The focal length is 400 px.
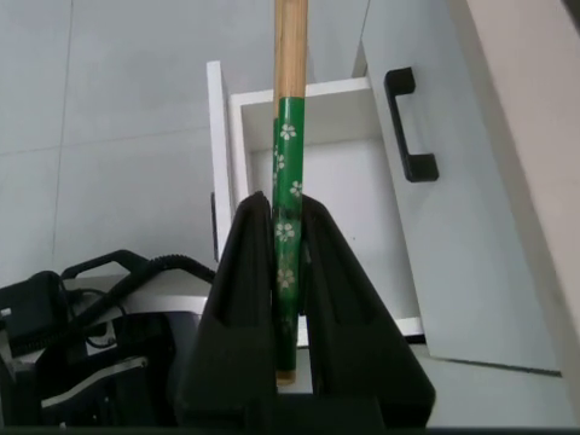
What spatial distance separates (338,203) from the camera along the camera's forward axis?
2.000 ft

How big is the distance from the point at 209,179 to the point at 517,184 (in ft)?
2.91

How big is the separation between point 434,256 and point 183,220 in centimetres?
74.6

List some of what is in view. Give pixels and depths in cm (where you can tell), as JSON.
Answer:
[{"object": "drawer", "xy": [354, 207], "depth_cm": 60.7}, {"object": "chopsticks", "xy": [288, 73]}]

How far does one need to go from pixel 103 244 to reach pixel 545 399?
0.97 m

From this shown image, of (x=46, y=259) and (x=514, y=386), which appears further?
(x=46, y=259)

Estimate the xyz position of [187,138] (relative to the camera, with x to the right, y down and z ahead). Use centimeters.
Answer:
(-27.9, -21.4, 104.9)

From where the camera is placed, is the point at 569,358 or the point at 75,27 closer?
the point at 569,358

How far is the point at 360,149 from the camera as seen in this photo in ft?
2.08

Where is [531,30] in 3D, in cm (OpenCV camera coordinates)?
(10.7, -8.3, 18.5)

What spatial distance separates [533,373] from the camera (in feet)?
0.73

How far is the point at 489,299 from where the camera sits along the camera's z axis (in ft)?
0.85

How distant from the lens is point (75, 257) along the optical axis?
97.0 centimetres

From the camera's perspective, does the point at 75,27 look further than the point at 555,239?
Yes

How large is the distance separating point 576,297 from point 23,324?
778mm

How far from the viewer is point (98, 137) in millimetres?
1065

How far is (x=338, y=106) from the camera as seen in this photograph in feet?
1.81

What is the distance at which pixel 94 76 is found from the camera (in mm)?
1123
